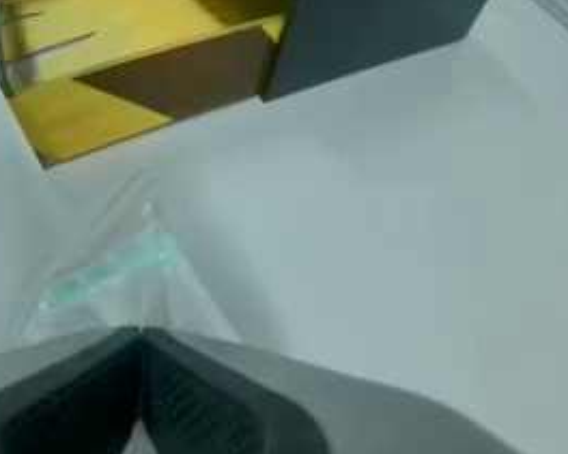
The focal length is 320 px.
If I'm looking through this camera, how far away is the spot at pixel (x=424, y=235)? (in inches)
roughly 6.7 inches
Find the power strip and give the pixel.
I can't find the power strip in this picture.
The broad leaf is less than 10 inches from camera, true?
This photo doesn't show any broad leaf.
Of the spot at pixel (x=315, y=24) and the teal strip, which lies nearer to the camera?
the teal strip
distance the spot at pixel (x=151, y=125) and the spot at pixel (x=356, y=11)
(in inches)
roughly 4.8 inches
